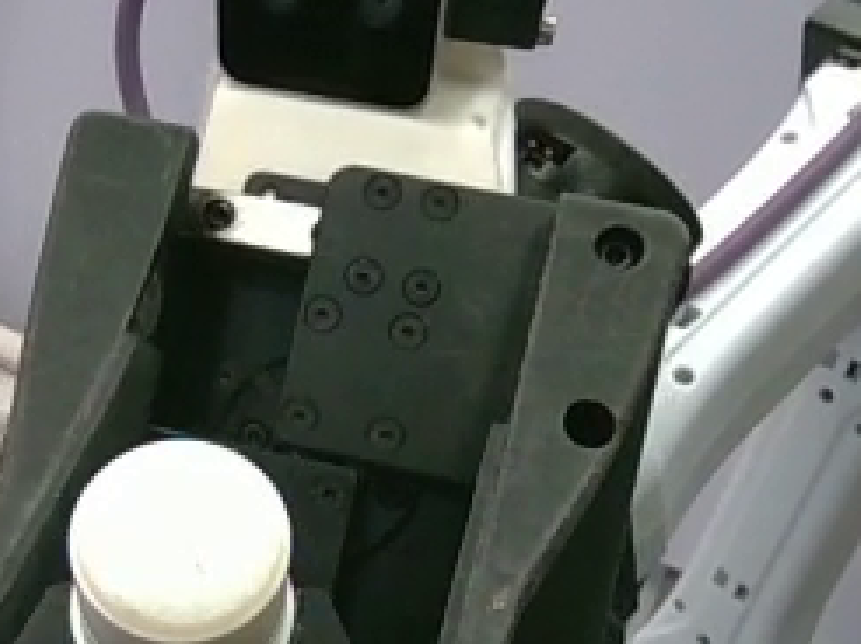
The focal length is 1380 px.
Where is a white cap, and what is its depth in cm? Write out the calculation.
Location: (183, 610)
Endpoints: (75, 579), (288, 569)
Size in the image = sqrt((288 - 75)**2 + (579 - 569)**2) = 213 px
Real size ~ 1.6 cm
Distance from the camera = focal length * real size / size in the image = 1380 * 1.6 / 213 = 10.4 cm
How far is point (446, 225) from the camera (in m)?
0.230
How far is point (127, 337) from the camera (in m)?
0.210
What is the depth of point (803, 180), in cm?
41.0
